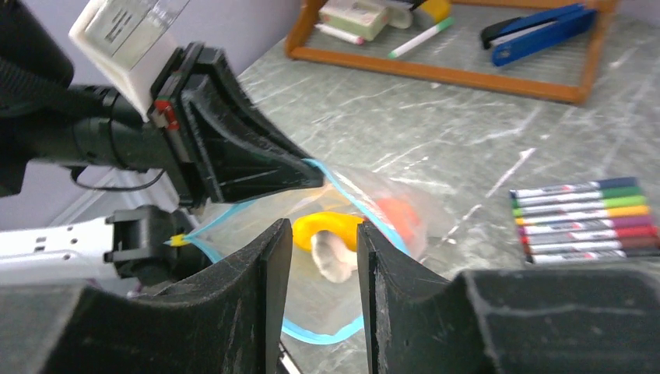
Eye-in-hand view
the point at (222, 339) camera depth (cm) ... 6.0
the point at (549, 59) camera depth (cm) ... 51.2
the point at (288, 237) camera depth (cm) ... 13.4
